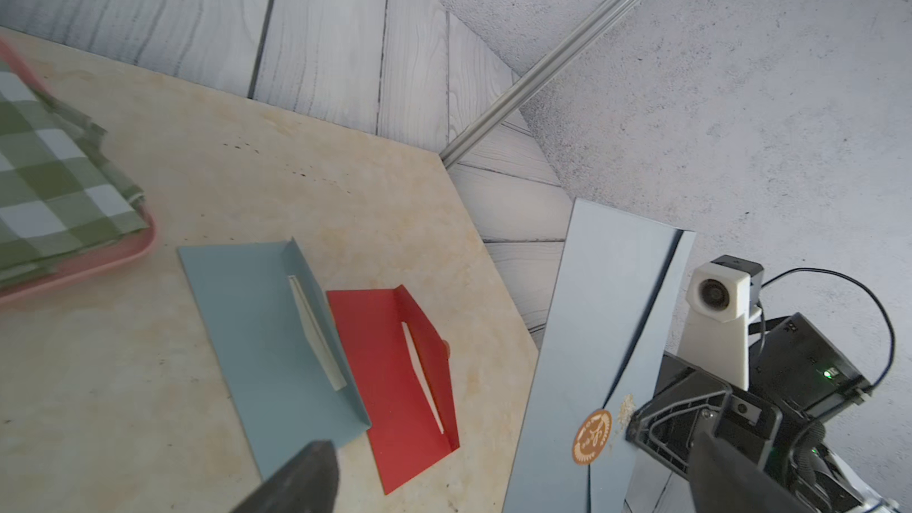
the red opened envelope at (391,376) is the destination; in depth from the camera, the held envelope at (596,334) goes farther
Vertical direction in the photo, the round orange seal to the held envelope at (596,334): up.
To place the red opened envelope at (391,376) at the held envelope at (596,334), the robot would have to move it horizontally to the right in the image.
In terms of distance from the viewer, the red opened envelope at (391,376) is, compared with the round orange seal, farther.
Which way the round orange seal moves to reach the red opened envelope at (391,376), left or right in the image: left.
